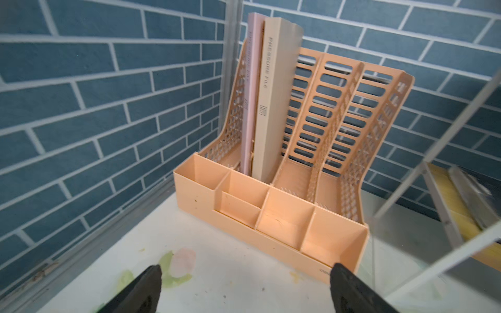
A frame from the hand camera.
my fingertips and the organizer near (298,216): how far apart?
241 mm

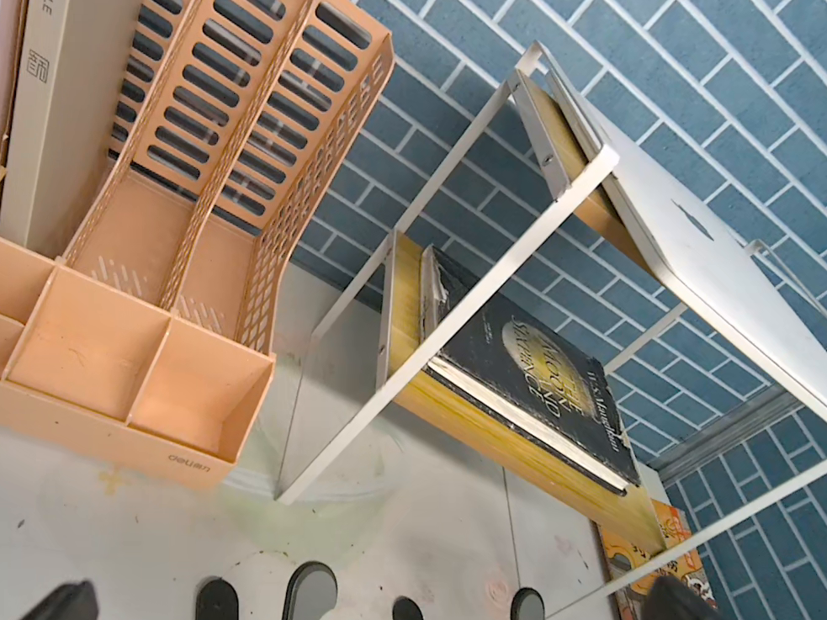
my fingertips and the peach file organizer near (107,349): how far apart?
372 mm

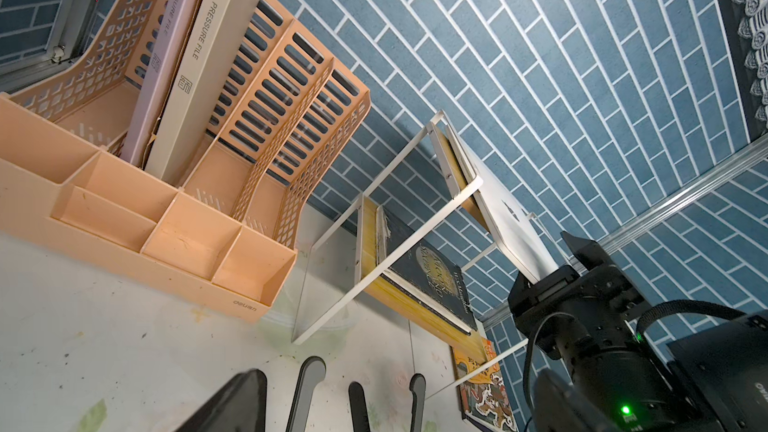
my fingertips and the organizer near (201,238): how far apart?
404 mm

